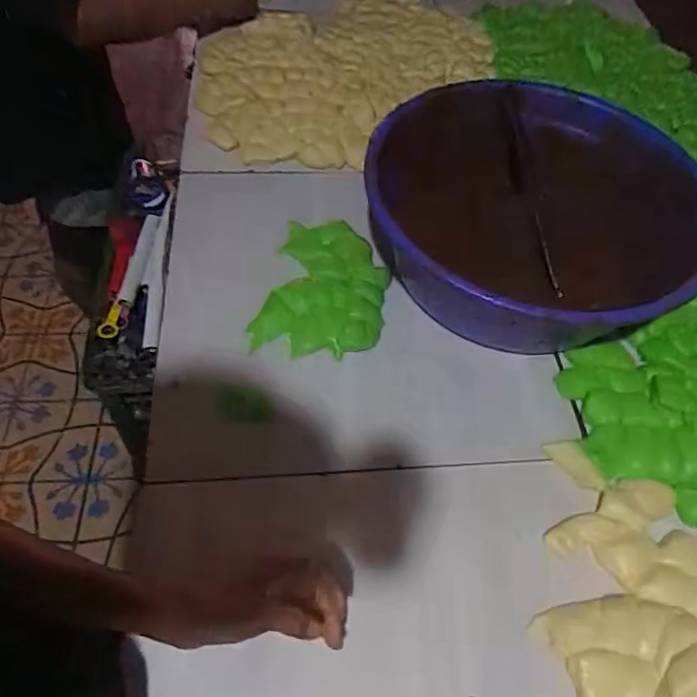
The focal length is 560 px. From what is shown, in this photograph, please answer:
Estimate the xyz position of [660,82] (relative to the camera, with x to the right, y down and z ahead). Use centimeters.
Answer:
(60.9, -52.0, 108.8)

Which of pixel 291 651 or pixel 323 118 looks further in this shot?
pixel 323 118

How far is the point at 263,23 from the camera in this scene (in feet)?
3.720

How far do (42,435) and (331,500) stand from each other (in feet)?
4.345

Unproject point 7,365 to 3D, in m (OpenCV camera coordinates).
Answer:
(-1.042, 0.053, 1.704)

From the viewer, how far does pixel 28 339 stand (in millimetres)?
1765

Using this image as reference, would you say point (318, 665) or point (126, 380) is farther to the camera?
point (126, 380)

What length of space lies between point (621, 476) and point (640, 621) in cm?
15.2

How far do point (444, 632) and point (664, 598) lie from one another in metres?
0.215

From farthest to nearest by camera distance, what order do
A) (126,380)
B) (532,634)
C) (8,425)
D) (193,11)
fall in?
1. (8,425)
2. (193,11)
3. (126,380)
4. (532,634)

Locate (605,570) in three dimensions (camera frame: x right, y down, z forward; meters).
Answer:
(0.255, 0.220, 0.552)

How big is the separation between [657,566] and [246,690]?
41.6cm

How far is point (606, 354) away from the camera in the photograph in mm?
703

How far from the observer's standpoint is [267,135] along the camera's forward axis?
0.882 meters

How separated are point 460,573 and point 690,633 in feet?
0.694

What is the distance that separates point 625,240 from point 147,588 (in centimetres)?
73.6

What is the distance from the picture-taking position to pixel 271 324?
2.322 feet

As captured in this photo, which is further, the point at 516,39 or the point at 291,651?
the point at 516,39

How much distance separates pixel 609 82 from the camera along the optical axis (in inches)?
43.87

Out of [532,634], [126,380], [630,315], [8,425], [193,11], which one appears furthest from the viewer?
[8,425]

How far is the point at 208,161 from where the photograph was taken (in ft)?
2.882

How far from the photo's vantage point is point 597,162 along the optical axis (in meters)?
0.768

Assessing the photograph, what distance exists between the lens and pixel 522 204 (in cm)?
80.0
